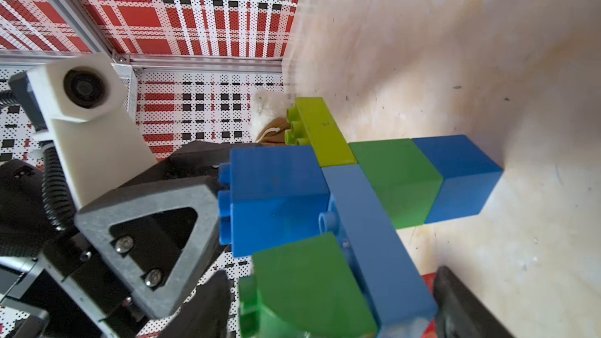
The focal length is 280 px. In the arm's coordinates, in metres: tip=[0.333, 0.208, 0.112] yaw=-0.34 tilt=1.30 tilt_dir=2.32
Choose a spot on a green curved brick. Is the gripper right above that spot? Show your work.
Green curved brick: pixel (304, 309)
Going straight down, the gripper lands at: (546, 251)
Offset right in the picture ≈ 0.017 m, ignoring height (the point only appears left of the landing spot because of the viewpoint)
Offset up in the picture ≈ 0.005 m, ignoring height (the point only appears below the landing spot because of the viewpoint)
Picture right, in the arm's axes = (cos(yaw), sin(yaw)) = (cos(-0.34), sin(-0.34)) = (0.943, -0.333)
Picture up, in the arm's axes = (-sin(yaw), cos(yaw)) = (0.333, 0.943)
Move = offset right · picture right + offset up · picture up = 0.017 · (0.943, -0.333) + 0.005 · (0.333, 0.943) = (0.018, -0.001) m
Goal = tip + move = (0.333, 0.208) + (0.018, -0.001) = (0.351, 0.207) m
Length of the move = √(0.018² + (-0.001)²) = 0.018 m
Lined up (within 0.02 m)? 0.018 < 0.02, so yes
